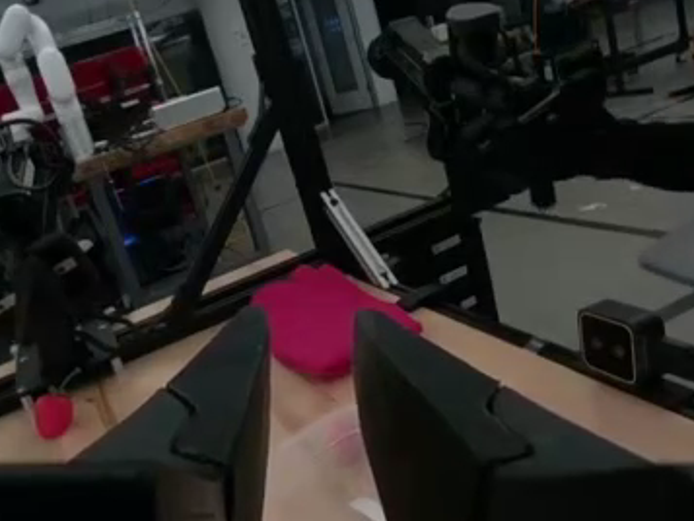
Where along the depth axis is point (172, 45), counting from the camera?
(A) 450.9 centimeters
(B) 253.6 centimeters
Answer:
(A) 450.9 centimeters
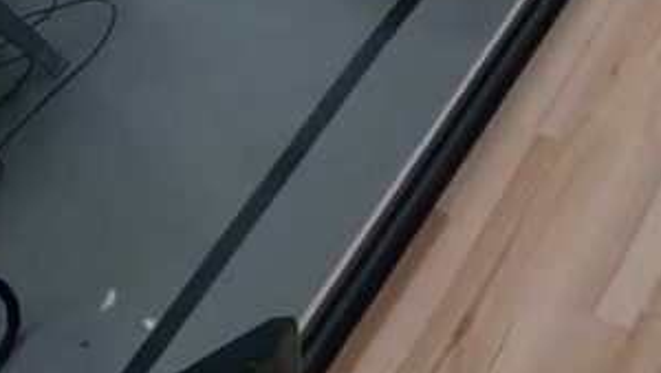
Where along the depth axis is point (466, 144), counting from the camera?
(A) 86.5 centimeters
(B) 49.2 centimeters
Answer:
(B) 49.2 centimeters
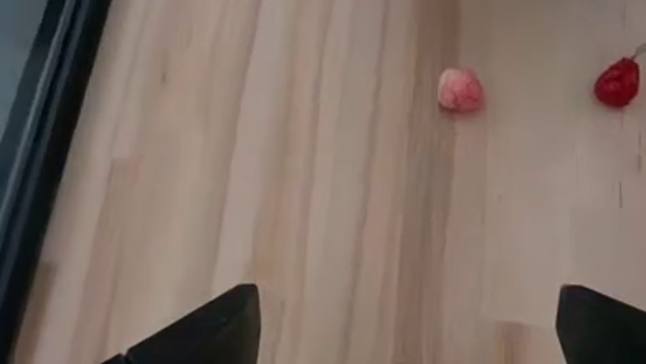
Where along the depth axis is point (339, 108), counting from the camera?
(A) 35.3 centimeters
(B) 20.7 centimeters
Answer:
(A) 35.3 centimeters
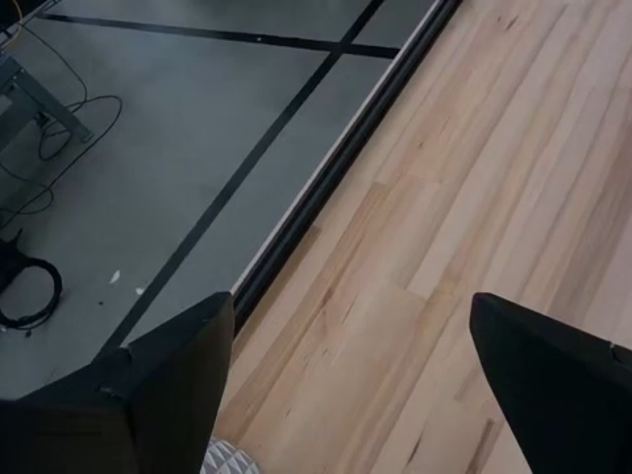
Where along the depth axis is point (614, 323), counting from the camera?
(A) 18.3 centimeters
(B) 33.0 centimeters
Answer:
(B) 33.0 centimeters
